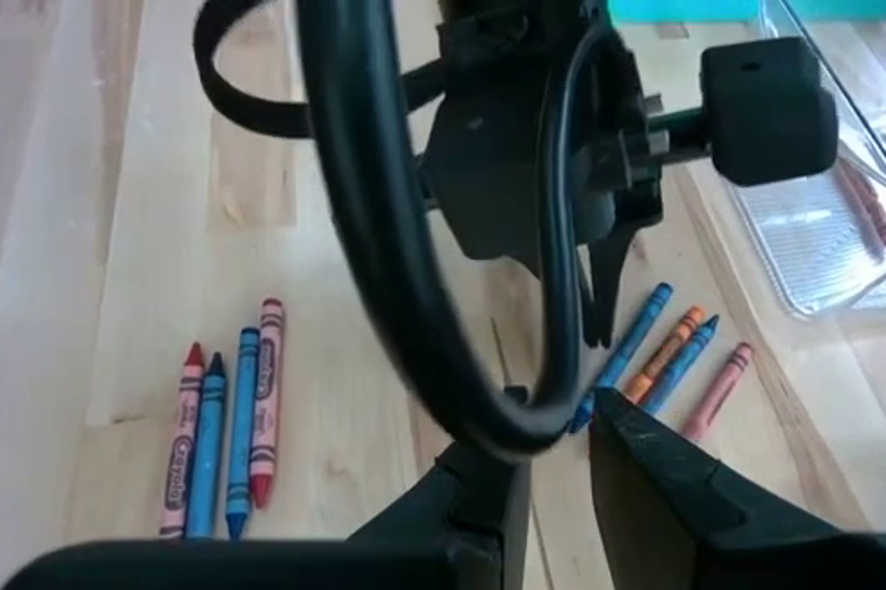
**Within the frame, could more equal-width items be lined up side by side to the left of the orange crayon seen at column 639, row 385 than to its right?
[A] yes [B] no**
A

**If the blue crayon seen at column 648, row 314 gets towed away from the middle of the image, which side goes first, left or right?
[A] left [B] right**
B

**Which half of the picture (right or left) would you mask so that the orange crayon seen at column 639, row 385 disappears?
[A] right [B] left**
A

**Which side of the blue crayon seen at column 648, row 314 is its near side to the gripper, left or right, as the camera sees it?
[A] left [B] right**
A

